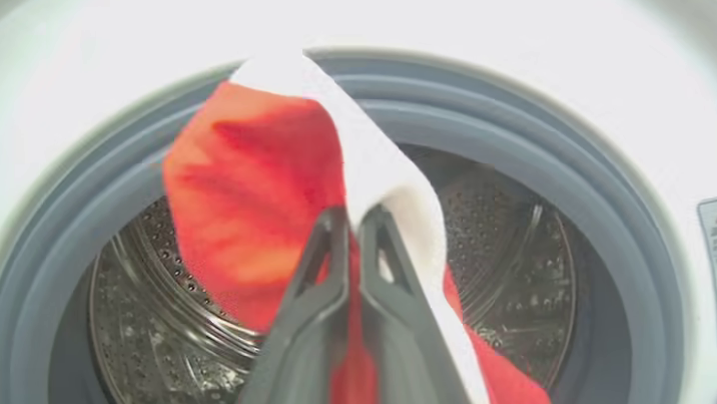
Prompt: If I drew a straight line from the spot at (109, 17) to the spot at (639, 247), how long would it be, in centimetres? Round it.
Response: roughly 24 cm

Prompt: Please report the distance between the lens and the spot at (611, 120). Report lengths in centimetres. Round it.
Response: roughly 20 cm

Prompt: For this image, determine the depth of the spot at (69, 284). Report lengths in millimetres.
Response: roughly 214 mm

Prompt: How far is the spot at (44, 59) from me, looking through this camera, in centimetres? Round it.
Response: roughly 18 cm

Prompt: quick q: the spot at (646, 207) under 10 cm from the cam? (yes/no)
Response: no

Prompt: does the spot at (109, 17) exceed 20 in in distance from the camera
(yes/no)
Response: no

